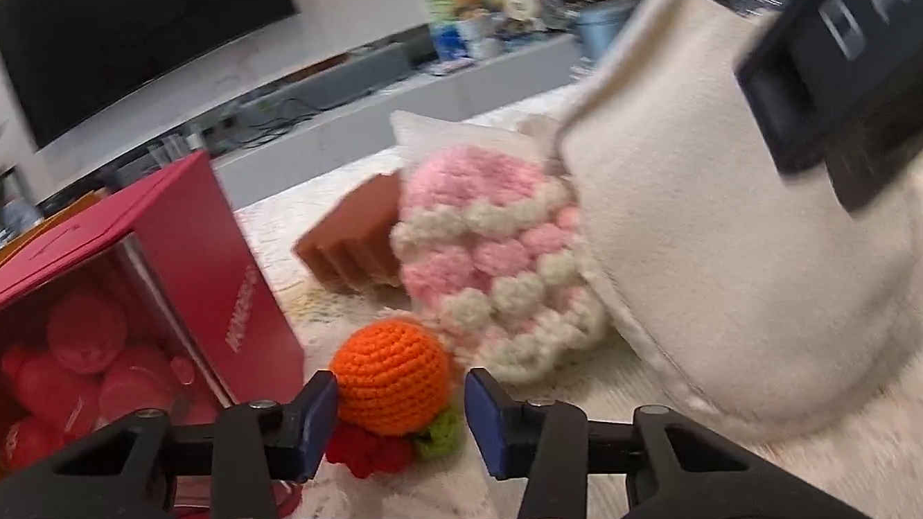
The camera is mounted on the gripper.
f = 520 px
Putting the white fleece pouch and the pink-and-white crochet hat in a lunchbox without changing their sideways order in the image, on which side does the pink-and-white crochet hat end up: right or left? Answer: left
Sorting the brown ridged block @ (348, 253) and the orange crochet ball by pixel row counted from the top, smallest first, which ends up first in the list: the orange crochet ball or the brown ridged block @ (348, 253)? Answer: the brown ridged block
Would it be correct to say the orange crochet ball sits farther from the lens than the brown ridged block @ (348, 253)? Answer: no
Assuming x increases rightward, does the white fleece pouch have a larger x-coordinate than the image's centre pixel? Answer: yes
If the two objects were actually the same size, which would look bigger in the image, the white fleece pouch or the brown ridged block @ (348, 253)? Answer: the white fleece pouch
